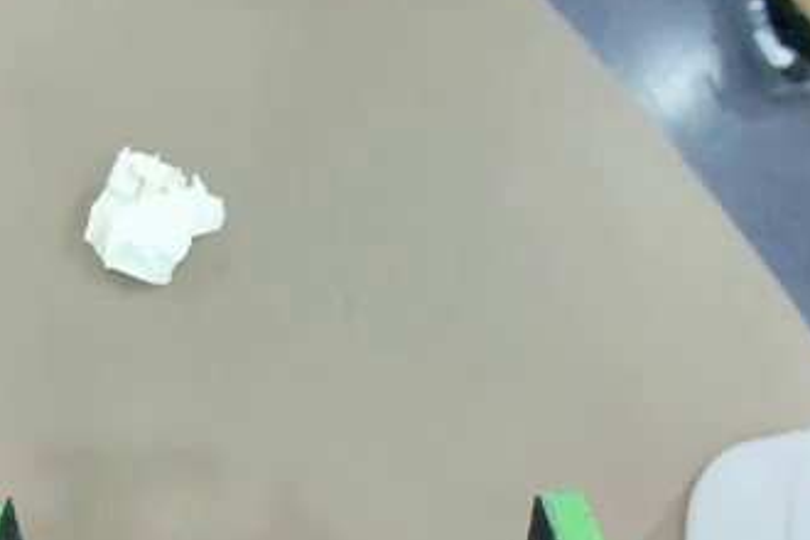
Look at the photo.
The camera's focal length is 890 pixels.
The paper at pixel 150,209 is roughly 5 cm across.
The camera is separated from the paper at pixel 150,209 by 42 cm.
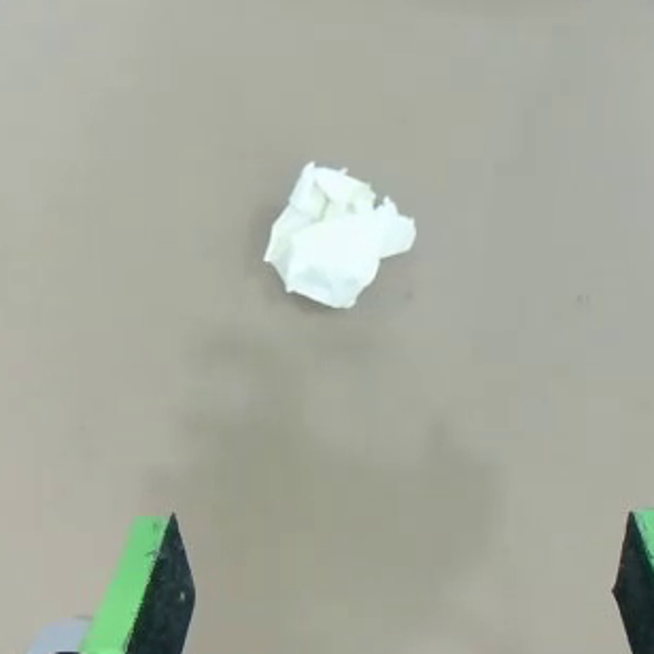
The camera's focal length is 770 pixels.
The camera is separated from the paper at pixel 328,247 by 34 cm.
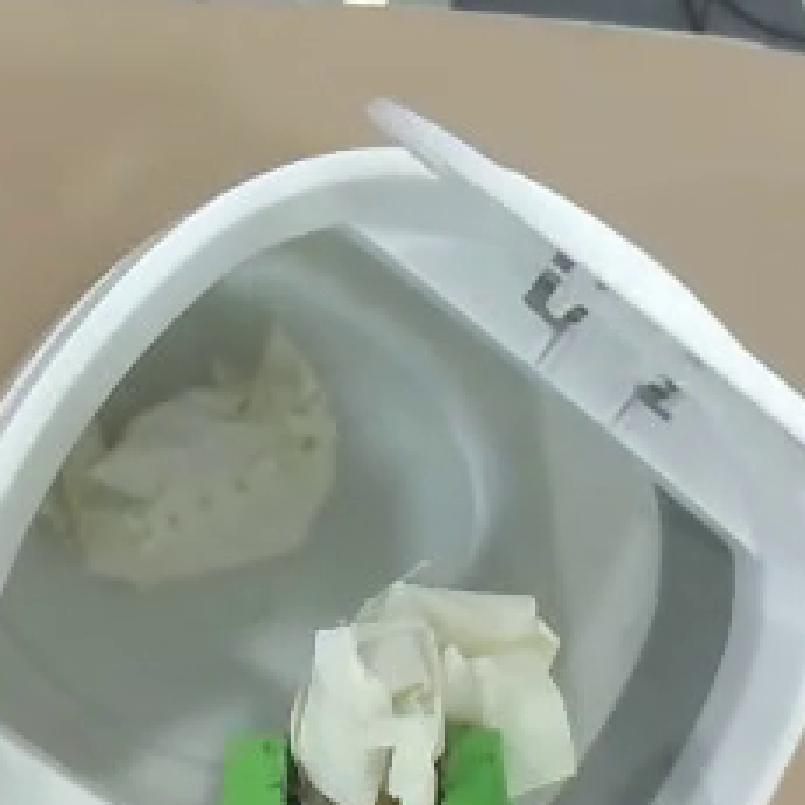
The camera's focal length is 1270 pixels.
The camera is separated from the white bin by 19 cm.
